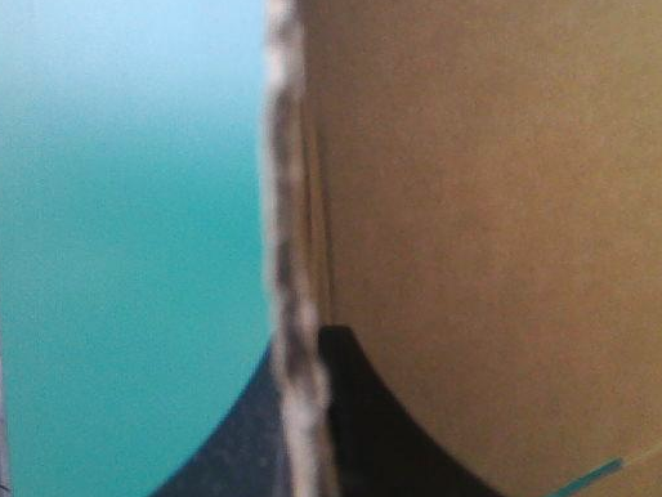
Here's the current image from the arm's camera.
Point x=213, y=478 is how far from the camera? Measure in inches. roughly 3in
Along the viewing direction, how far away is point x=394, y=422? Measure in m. roughly 0.09m
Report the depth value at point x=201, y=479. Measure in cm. roughly 7cm
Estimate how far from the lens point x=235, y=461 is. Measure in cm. roughly 8cm
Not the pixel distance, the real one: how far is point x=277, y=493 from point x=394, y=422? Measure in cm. roughly 2cm
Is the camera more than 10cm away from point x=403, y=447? no
